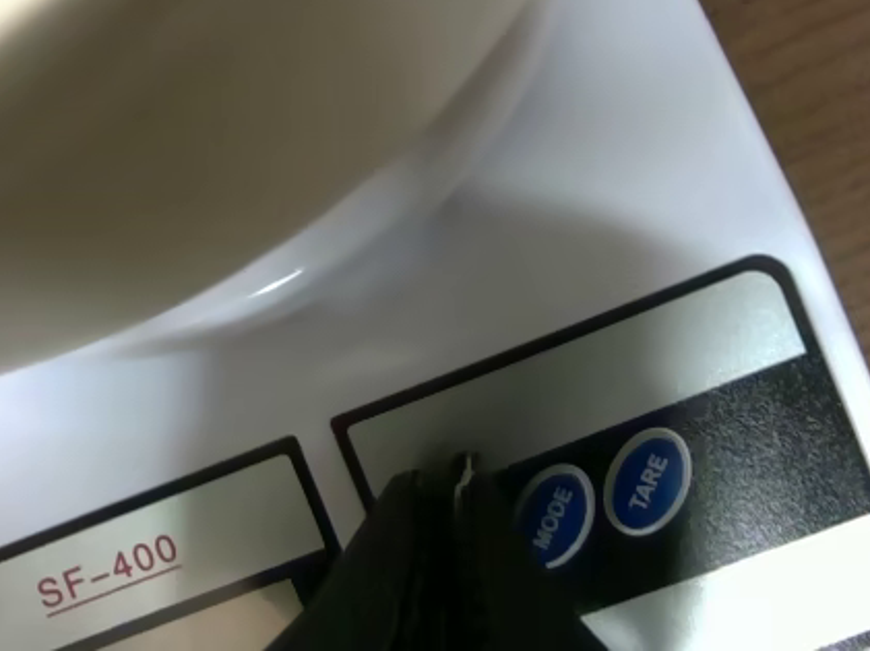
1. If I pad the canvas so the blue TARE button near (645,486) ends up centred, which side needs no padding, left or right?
left
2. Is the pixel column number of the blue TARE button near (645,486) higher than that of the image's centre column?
yes
